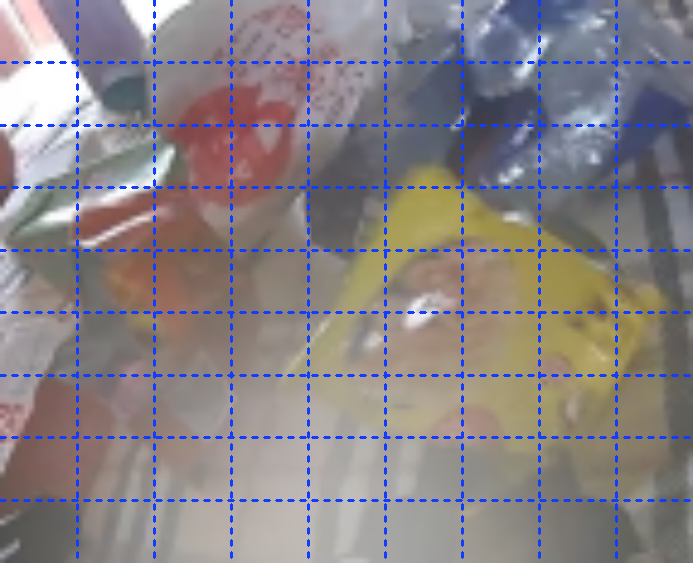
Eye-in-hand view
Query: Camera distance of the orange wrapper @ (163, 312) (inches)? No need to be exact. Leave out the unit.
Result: 5
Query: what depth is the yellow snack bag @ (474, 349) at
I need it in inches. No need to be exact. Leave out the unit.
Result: 4
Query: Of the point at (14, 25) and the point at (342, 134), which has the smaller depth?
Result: point at (342, 134)
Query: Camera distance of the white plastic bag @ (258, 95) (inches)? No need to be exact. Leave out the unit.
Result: 6
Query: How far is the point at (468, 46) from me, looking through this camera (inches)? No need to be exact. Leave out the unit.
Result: 6
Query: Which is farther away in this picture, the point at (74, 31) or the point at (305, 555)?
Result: point at (74, 31)
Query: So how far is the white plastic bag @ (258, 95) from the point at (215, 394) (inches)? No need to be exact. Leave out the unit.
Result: 3
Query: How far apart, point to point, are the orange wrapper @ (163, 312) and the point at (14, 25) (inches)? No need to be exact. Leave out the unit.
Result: 154
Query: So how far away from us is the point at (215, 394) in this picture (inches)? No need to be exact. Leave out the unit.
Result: 6
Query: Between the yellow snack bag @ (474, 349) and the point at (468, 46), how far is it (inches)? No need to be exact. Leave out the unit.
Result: 3
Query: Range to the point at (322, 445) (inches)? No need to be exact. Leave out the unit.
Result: 6
